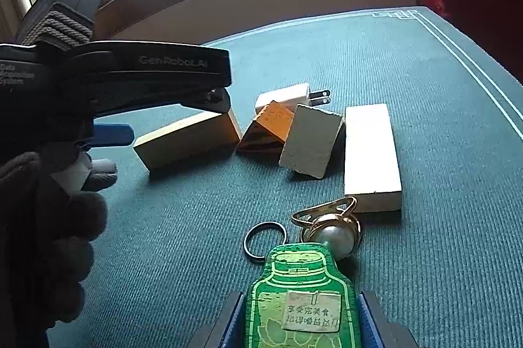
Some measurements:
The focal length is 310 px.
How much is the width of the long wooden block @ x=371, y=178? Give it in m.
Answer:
0.029 m.
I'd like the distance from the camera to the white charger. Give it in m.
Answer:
0.222 m.
